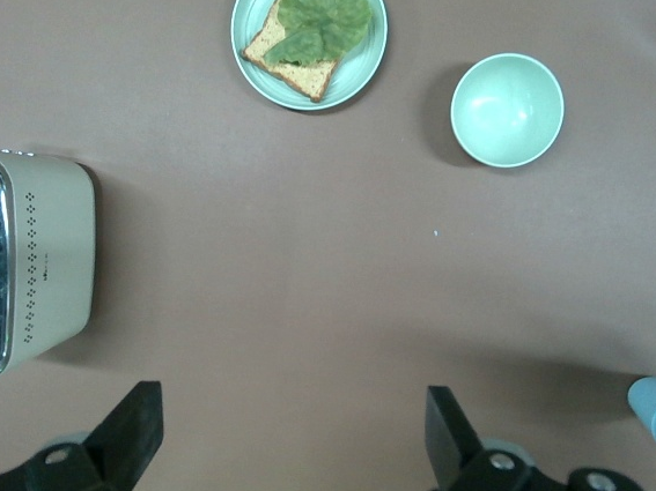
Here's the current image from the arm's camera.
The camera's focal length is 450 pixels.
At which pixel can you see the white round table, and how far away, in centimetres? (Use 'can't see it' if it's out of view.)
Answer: can't see it
For this photo, is point (107, 35) or the toaster closer to the camera? (Use 'can't see it' if it's out of view.)
Answer: Pretty sure it's the toaster.
In this picture, how far from the camera is point (506, 307)?
Answer: Point (506, 307) sits about 61.5 cm away.
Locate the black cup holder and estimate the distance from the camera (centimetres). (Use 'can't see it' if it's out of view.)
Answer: can't see it
